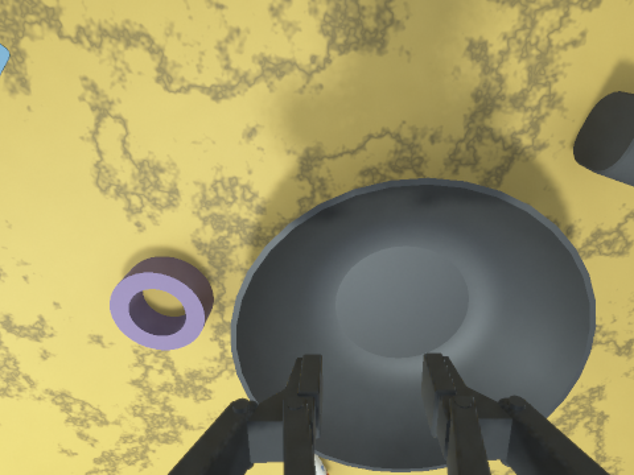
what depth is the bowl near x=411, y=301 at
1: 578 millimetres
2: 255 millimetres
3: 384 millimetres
2: 255 millimetres
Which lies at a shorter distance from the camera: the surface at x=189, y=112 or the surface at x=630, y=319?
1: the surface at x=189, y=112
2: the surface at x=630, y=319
1: the surface at x=189, y=112
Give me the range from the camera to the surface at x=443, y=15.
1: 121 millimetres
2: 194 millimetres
2: 194 millimetres
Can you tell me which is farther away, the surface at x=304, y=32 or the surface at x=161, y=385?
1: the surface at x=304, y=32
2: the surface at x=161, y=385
2: the surface at x=161, y=385
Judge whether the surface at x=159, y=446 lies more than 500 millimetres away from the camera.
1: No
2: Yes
1: No
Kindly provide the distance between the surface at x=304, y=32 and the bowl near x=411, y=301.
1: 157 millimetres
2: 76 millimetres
1: 157 millimetres
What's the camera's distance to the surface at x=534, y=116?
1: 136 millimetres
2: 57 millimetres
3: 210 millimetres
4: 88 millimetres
3: 210 millimetres
